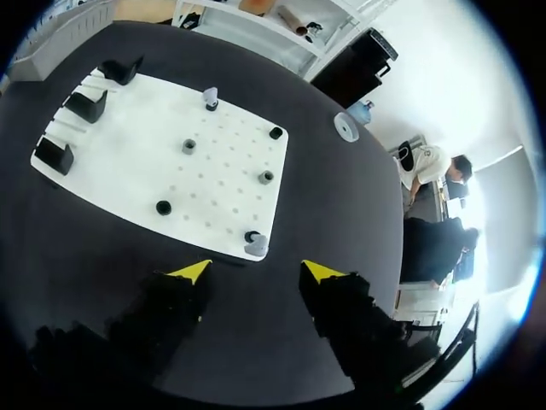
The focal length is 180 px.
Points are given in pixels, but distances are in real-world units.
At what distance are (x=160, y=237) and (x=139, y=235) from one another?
20mm

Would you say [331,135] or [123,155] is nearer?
[123,155]

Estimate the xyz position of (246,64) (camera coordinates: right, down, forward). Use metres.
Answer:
(-0.027, -0.222, 0.236)

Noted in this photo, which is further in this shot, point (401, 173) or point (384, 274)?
point (401, 173)

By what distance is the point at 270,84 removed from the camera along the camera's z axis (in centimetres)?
24.4

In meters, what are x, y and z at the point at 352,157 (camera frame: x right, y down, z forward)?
(0.163, -0.075, 0.291)

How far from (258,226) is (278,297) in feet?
0.26

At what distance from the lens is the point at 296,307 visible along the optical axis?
6.85 inches

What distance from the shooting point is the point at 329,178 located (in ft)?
0.80

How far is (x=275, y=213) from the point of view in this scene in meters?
0.19

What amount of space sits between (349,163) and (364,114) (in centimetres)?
143.4

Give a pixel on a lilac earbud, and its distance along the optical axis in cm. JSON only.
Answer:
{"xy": [253, 246], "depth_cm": 13.2}

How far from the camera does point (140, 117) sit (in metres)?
0.14

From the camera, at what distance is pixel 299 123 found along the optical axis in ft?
0.81

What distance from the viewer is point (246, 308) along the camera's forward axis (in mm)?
151

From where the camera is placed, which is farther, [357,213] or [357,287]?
[357,213]

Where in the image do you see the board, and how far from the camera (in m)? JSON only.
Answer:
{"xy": [127, 162], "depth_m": 0.127}

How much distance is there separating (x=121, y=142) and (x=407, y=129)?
243.7 cm

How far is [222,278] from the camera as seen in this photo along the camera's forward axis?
5.87 inches
